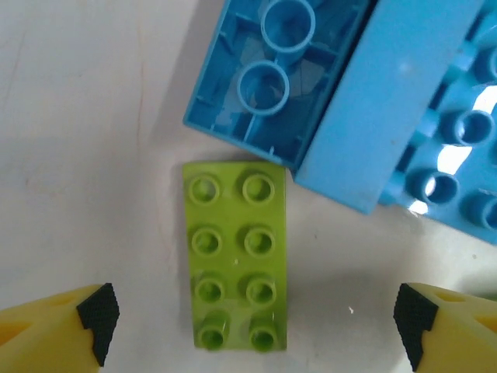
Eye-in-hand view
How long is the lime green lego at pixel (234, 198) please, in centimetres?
I make the lime green lego at pixel (234, 198) about 6.2 centimetres.
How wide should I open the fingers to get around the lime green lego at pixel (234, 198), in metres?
I'd estimate 0.031 metres.
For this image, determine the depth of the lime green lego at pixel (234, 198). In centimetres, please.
I'd estimate 9.4 centimetres.
